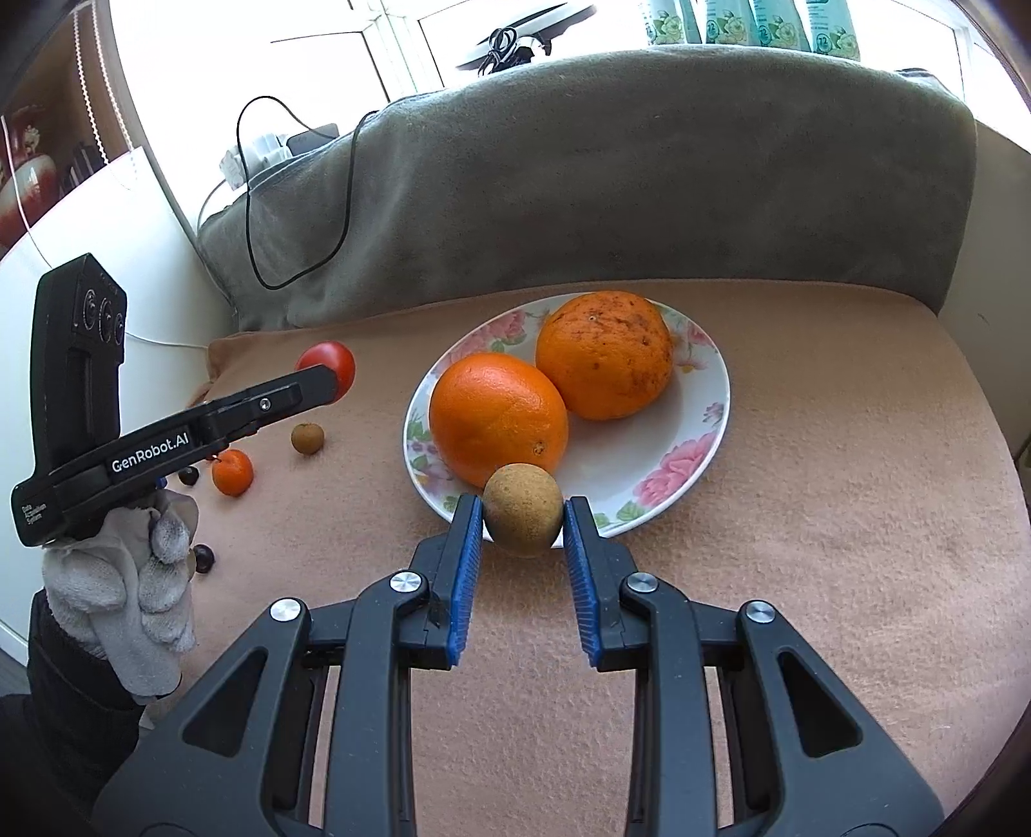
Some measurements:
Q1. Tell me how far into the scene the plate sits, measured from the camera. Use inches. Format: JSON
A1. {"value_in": 6.1}

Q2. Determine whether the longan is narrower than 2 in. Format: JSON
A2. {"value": true}

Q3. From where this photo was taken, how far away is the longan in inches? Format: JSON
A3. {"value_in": 4.4}

